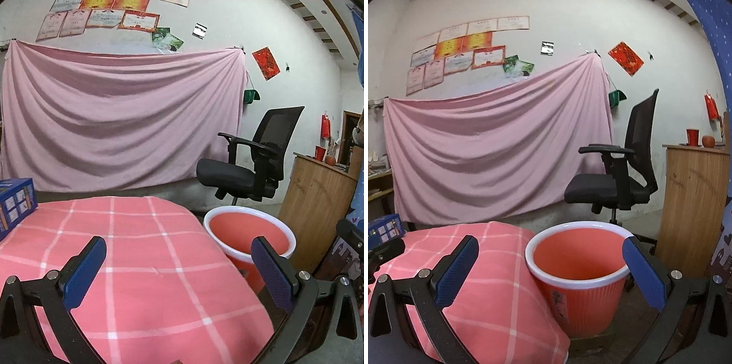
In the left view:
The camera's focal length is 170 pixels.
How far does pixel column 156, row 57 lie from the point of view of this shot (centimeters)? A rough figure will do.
94 cm
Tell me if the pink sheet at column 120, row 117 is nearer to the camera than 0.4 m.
No
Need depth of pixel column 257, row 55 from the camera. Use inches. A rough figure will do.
48 in
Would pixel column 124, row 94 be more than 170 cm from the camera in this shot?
No
